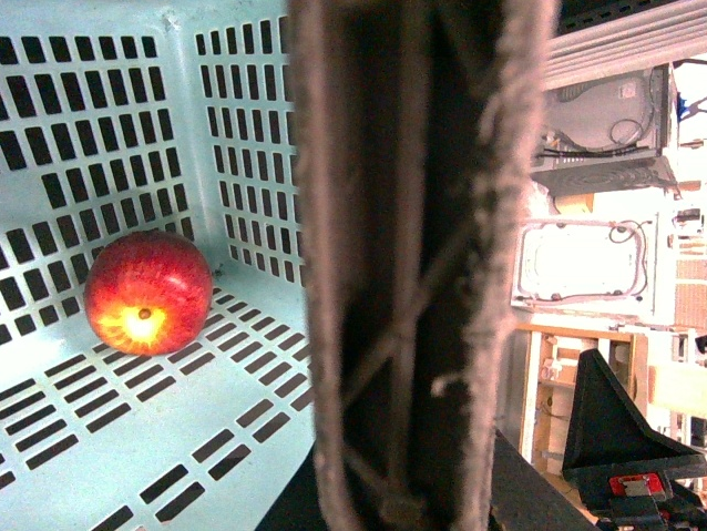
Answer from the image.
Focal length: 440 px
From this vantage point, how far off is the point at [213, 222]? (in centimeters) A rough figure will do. 34 cm.
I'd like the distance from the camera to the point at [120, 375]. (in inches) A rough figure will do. 11 in.
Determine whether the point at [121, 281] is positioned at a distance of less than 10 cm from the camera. No.
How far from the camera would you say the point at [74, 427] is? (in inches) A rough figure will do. 10 in.
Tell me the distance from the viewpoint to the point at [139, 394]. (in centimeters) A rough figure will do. 26 cm.
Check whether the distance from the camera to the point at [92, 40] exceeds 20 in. No.
